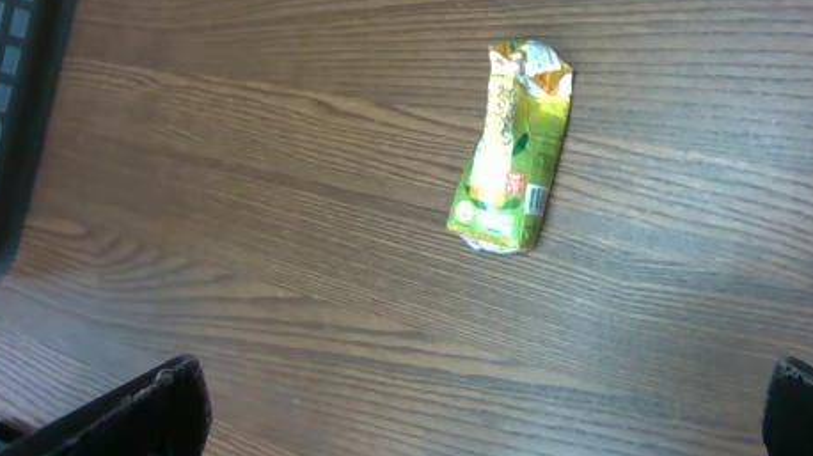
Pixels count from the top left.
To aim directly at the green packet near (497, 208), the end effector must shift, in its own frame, down.
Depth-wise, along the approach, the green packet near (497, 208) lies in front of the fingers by 25.7 cm.
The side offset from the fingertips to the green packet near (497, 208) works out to 0.8 cm to the right.
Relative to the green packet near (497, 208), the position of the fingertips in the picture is lower.
